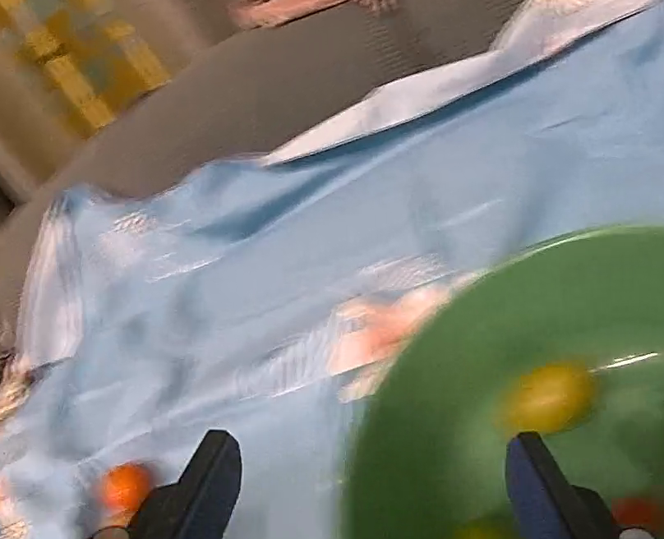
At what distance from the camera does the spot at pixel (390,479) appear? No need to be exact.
20 cm
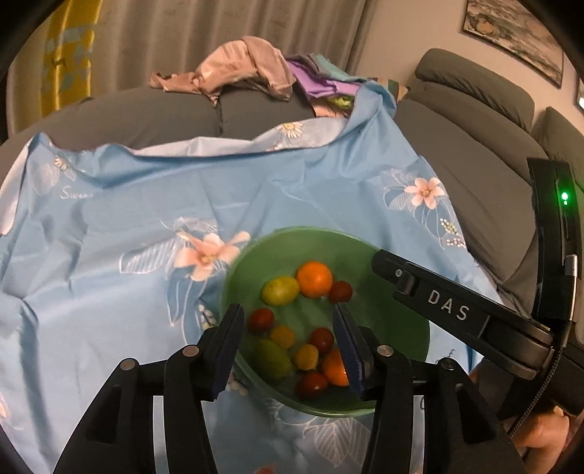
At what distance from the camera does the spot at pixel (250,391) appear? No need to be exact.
18 cm
